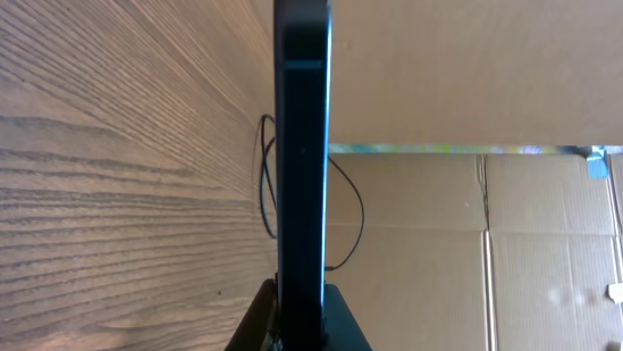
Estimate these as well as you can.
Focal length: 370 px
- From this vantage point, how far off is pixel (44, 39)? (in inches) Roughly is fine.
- 7 inches
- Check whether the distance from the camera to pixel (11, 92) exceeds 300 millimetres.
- no
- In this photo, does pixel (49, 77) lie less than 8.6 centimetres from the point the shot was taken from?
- no
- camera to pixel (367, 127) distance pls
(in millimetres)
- 936 millimetres
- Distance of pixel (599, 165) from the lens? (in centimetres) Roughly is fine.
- 96 centimetres
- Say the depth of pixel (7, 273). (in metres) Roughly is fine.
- 0.17 metres
